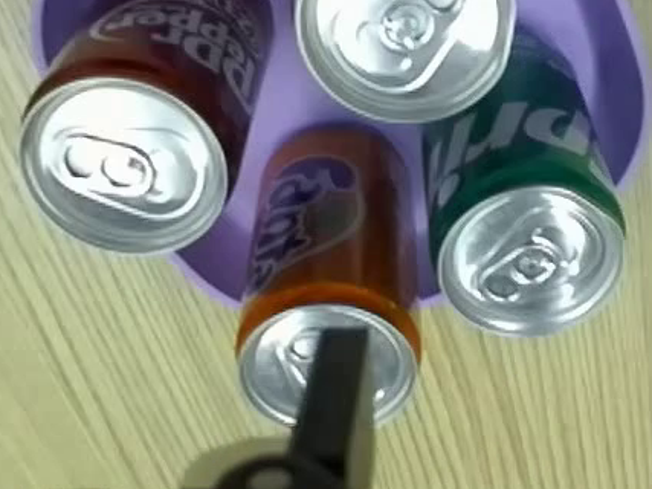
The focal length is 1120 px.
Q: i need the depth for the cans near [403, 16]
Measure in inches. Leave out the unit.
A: 11
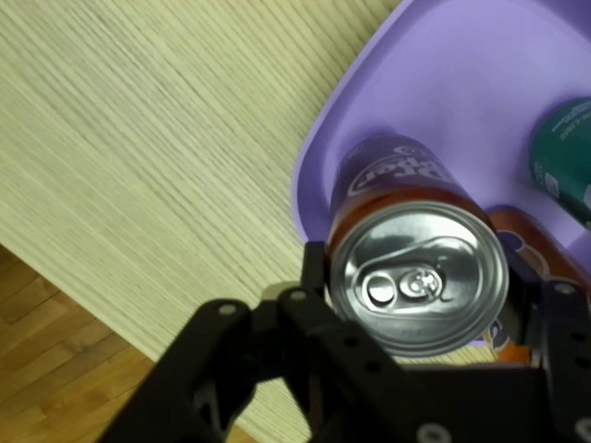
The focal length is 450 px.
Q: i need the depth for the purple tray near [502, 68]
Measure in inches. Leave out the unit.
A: 9
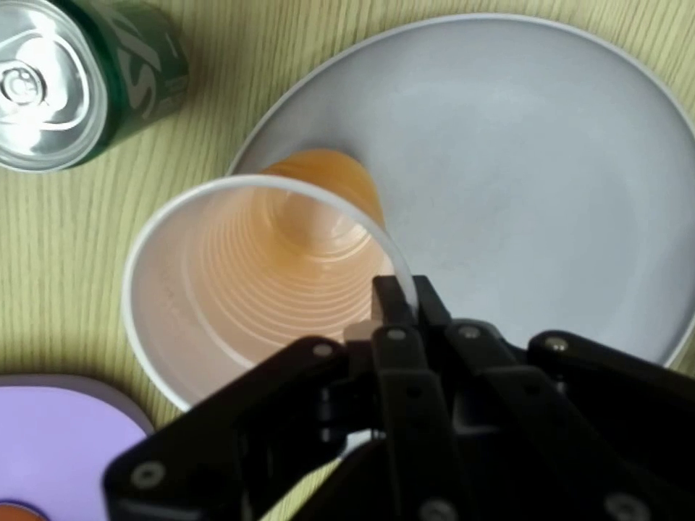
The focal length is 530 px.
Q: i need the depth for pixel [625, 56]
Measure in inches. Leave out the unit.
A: 10
